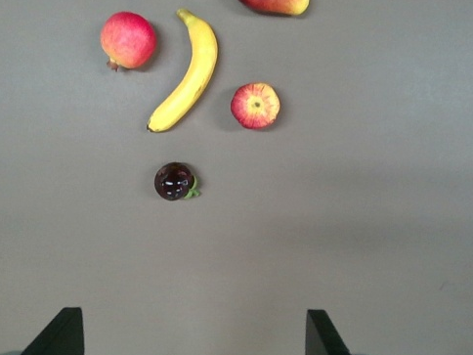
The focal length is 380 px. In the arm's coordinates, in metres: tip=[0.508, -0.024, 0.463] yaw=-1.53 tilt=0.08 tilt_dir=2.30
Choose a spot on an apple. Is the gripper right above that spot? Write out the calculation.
Apple: pixel (255, 107)
Going straight down, the gripper lands at: (230, 183)
Gap right in the image ≈ 0.041 m
Gap up in the image ≈ 0.119 m
Image right, in the arm's axes = (cos(yaw), sin(yaw)) = (cos(-1.53), sin(-1.53)) = (0.041, -0.999)
Image up, in the arm's axes = (-sin(yaw), cos(yaw)) = (0.999, 0.041)
Move = gap right × image right + gap up × image up = 0.041 × (0.041, -0.999) + 0.119 × (0.999, 0.041) = (0.121, -0.036) m
New position = tip + move = (0.508, -0.024) + (0.121, -0.036) = (0.629, -0.060) m
Length of the move = √(0.121² + (-0.036)²) = 0.126 m
Lined up (within 0.02 m)? 0.126 ≥ 0.02, so no
